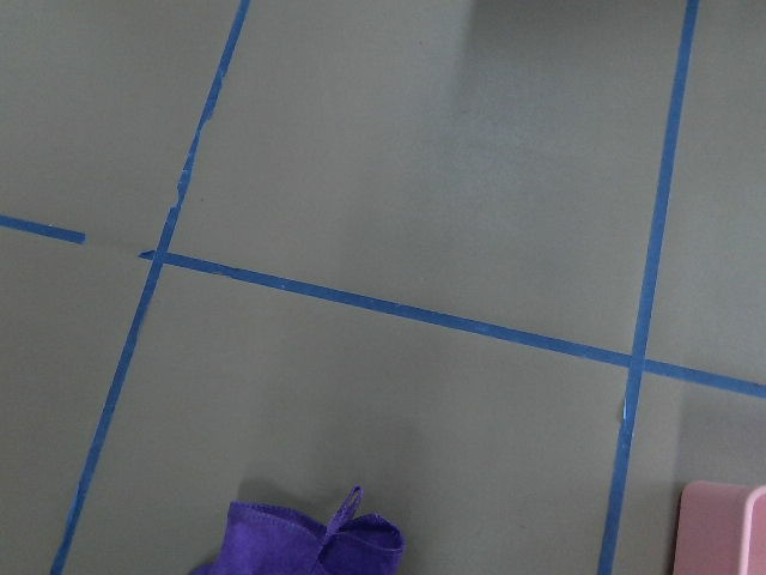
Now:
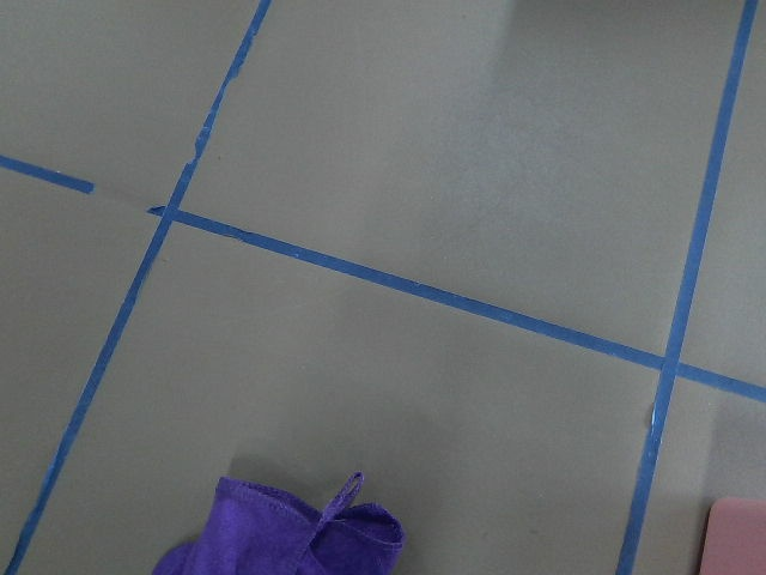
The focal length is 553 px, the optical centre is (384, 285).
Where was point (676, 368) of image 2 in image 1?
[643, 364]
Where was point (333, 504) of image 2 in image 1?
[336, 518]
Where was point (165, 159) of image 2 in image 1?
[150, 205]
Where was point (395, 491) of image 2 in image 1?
[392, 500]
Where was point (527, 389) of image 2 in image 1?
[506, 396]
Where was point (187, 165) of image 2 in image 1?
[171, 209]
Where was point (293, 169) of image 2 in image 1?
[272, 205]
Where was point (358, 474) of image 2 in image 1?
[357, 488]
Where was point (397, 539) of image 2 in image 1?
[398, 545]
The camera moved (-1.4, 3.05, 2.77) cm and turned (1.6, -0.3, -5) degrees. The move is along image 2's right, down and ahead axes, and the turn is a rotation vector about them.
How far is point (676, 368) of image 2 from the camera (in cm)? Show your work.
In image 1: (643, 364)
Lens distortion: small
With the camera's turn undone = (643, 364) rotated by (-1.6, 0.3, 5) degrees = (639, 403)
Shift in x = 639 - 676 = -37 px
Pixels from centre = 639 - 384 = 255 px
Depth = (focal length · move right - pixels from centre · move ahead) / shift = (553 · (-1.4) - 255 · 2.77) / (-37) = (-774.2 - 706.35) / (-37) = -1480.55 / (-37) = 40.0 cm
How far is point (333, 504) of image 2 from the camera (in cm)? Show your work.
In image 1: (336, 518)
Lens distortion: small
With the camera's turn undone = (336, 518) rotated by (-1.6, 0.3, 5) degrees = (317, 531)
Shift in y = 531 - 504 = 27 px
Pixels from centre = 531 - 285 = 246 px
Depth = (focal length · move down - pixels from centre · move ahead) / shift = (553 · 3.05 - 246 · 2.77) / 27 = (1686.65 - 681.42) / 27 = 1005.23 / 27 = 37.2 cm
